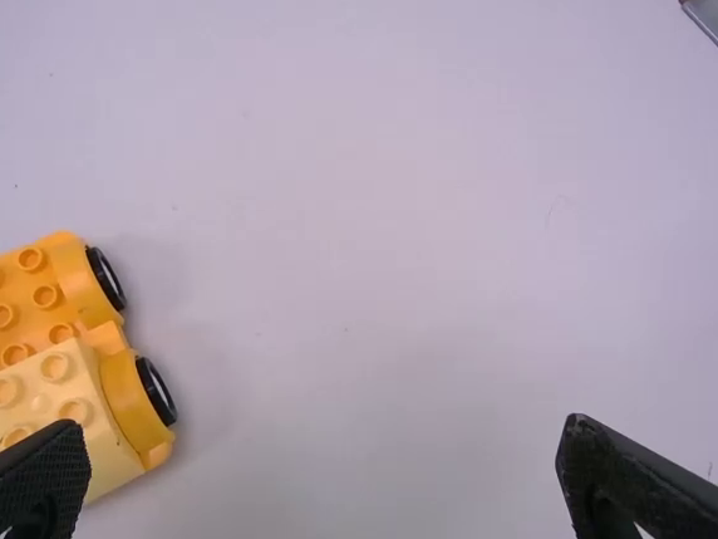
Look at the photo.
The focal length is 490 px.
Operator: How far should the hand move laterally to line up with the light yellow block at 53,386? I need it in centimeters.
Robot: left: 8.2 cm
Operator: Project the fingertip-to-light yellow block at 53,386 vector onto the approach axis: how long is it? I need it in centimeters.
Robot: 4.9 cm
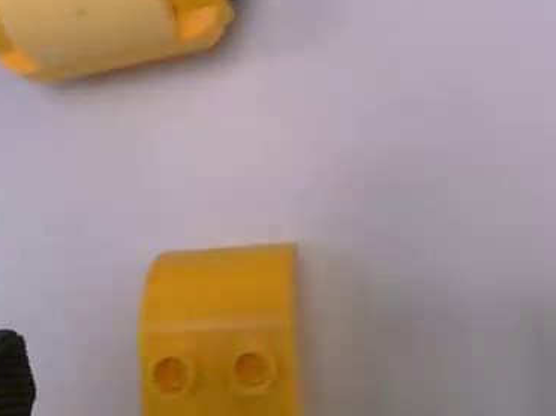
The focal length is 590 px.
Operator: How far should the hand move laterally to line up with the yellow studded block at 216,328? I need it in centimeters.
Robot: left: 1.8 cm
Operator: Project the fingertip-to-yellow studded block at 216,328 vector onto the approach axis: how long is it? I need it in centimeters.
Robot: 1.5 cm
